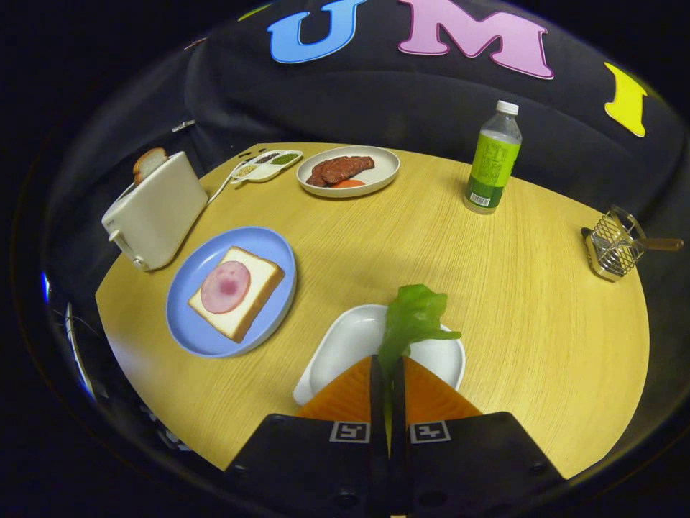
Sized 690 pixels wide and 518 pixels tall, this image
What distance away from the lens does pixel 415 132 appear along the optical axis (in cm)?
51.1

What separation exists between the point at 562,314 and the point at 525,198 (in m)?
0.30

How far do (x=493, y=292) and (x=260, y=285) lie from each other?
27.5 cm

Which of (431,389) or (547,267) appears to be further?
(547,267)

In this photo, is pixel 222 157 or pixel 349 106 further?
pixel 222 157

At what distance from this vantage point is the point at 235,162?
654 millimetres

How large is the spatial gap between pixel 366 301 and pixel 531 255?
9.86 inches

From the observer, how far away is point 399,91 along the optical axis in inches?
16.93

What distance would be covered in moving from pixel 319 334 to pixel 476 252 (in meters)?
0.23

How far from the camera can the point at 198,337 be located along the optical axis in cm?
23.8

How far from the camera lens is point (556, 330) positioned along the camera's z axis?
0.18 metres

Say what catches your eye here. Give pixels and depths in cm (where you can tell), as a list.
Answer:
- blue plate (190, 320)
- green bottle (492, 162): 25.6 cm
- green lettuce leaf (413, 320)
- wire basket (614, 248)
- white toaster (154, 212)
- white tray (341, 345): 22.0 cm

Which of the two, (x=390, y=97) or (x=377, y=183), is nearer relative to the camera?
(x=377, y=183)

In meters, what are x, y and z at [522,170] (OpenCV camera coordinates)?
(0.447, -0.280, 0.448)

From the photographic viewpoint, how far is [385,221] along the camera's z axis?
349 millimetres

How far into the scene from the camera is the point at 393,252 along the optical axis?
0.30 metres

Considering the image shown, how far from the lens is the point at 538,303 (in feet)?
0.69

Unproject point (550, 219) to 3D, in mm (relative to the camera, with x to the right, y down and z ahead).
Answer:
(375, -93, 311)
